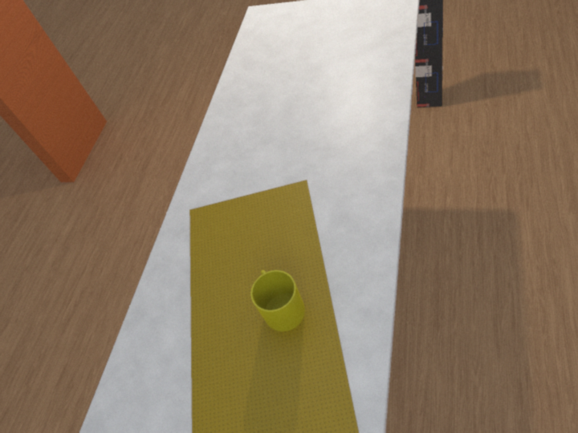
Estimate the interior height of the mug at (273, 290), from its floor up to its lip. About 9.6 centimeters.
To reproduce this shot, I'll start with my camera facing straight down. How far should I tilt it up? About 39°.
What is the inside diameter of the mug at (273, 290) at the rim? About 8.9 centimeters.
